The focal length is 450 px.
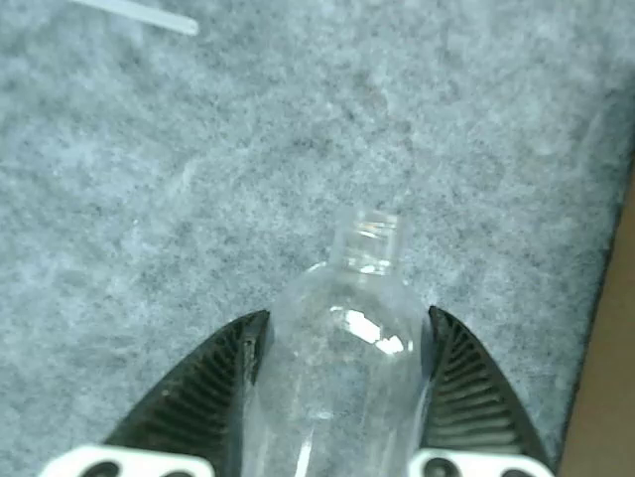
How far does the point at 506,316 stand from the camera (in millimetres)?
132

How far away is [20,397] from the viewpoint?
0.12m

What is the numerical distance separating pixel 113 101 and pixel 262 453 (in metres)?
0.10

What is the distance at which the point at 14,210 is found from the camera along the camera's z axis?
119mm

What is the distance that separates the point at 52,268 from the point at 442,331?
10.3cm

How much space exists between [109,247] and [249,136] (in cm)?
4.8

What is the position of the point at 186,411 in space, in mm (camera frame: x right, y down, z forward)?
(-26, 32, 82)

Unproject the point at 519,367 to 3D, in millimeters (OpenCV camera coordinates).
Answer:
(57, 38, 133)

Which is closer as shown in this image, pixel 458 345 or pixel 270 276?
pixel 458 345

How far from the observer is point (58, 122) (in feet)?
0.39

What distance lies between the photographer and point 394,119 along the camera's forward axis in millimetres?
125

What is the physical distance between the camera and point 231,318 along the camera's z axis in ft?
0.41

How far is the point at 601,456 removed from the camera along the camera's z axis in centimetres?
11.9

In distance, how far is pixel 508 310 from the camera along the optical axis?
132 mm

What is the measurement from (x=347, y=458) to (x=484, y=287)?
0.06 meters

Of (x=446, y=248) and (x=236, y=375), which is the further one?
(x=446, y=248)
